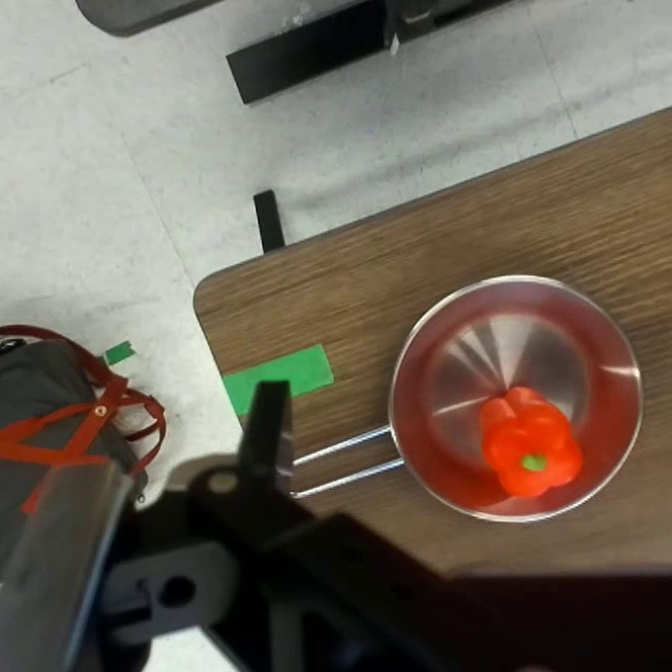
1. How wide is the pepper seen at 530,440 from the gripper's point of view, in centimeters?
5.0 cm or so.
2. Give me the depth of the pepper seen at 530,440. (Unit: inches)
15.6 in.
